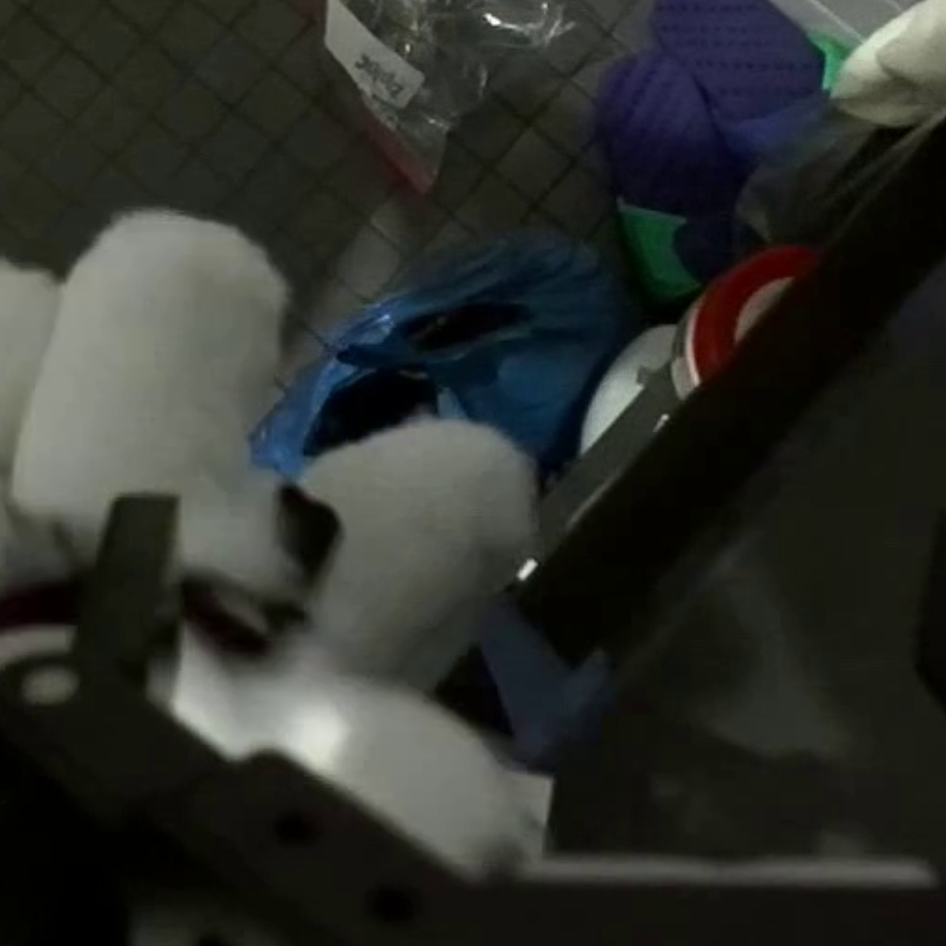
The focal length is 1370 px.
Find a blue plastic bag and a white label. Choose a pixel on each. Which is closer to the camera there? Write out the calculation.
Blue plastic bag: pixel (490, 343), depth ≈ 94.2 cm
White label: pixel (373, 64), depth ≈ 111.6 cm
Compare the depths: 94.2 < 111.6
Closer: blue plastic bag
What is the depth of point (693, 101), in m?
1.134
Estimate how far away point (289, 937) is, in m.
0.082
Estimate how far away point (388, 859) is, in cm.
8.8
